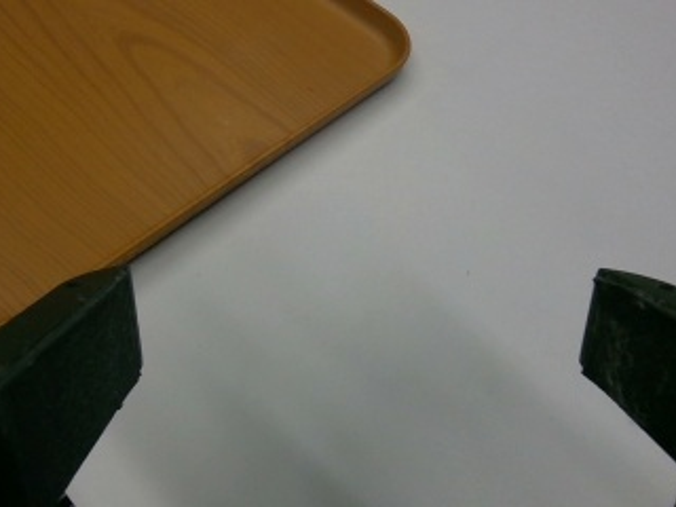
Q1. Depth estimate for the point at (343, 387), please.
(A) 109 millimetres (B) 171 millimetres
A1. (B)

Q2. Is the distance from the camera to the point at (256, 193) smaller than the distance from the camera to the point at (271, 41)?
(A) Yes (B) No
A2. (A)

Q3. How far away from the viewer does the point at (658, 271) sit?
(A) 439 millimetres (B) 1726 millimetres (C) 870 millimetres (D) 221 millimetres
A3. (D)

Q4. How far from the camera would you say the point at (72, 328) is?
(A) 36 millimetres (B) 20 millimetres (C) 65 millimetres
A4. (C)

Q5. The point at (58, 222) is how far from the camera?
(A) 128 millimetres (B) 182 millimetres (C) 90 millimetres (D) 63 millimetres
A5. (B)

Q6. What depth would a depth sensor at the camera report for the point at (478, 383)?
(A) 180 millimetres (B) 390 millimetres (C) 1830 millimetres (D) 845 millimetres
A6. (A)

